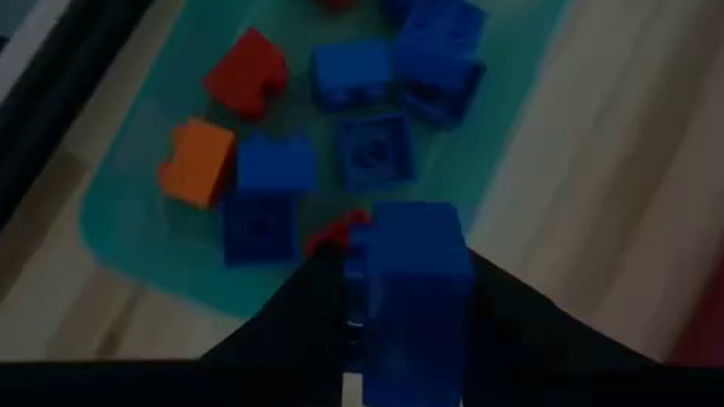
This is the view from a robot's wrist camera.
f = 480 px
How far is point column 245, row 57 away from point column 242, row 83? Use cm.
Roughly 1 cm
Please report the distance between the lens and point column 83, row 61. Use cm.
Roughly 20 cm
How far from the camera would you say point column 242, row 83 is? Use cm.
Roughly 19 cm
